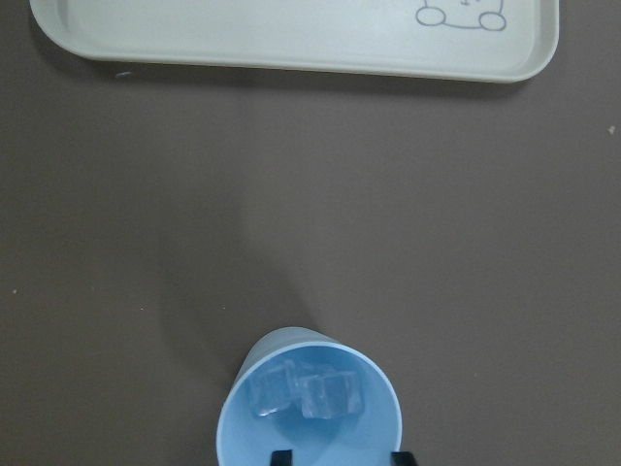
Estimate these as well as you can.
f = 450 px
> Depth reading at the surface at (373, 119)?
About 10.8 inches
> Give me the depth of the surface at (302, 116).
About 10.6 inches
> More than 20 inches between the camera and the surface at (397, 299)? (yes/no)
No
